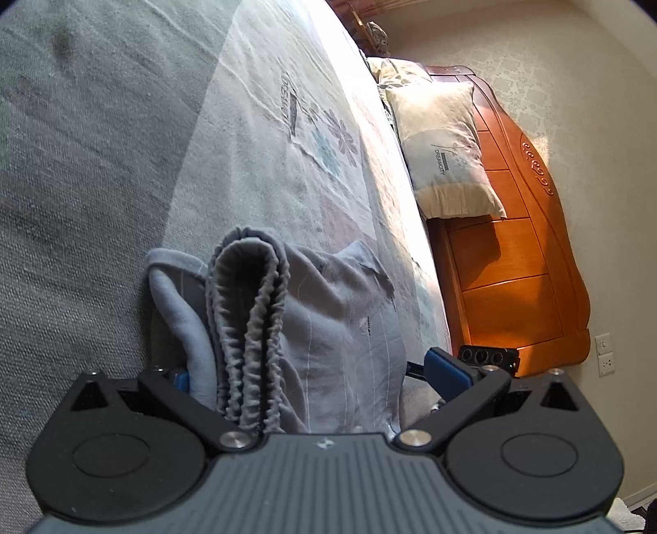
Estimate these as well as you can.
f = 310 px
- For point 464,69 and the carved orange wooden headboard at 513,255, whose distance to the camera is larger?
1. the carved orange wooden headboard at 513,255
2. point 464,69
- 2. point 464,69
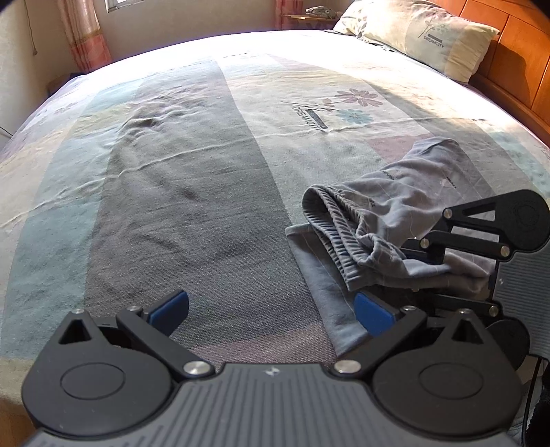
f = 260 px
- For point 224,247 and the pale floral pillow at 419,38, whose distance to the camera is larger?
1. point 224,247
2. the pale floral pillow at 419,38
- 2. the pale floral pillow at 419,38
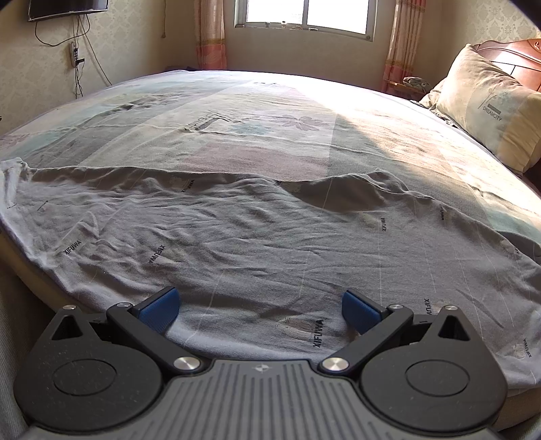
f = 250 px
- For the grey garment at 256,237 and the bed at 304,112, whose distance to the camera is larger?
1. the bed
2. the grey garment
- 1. the bed
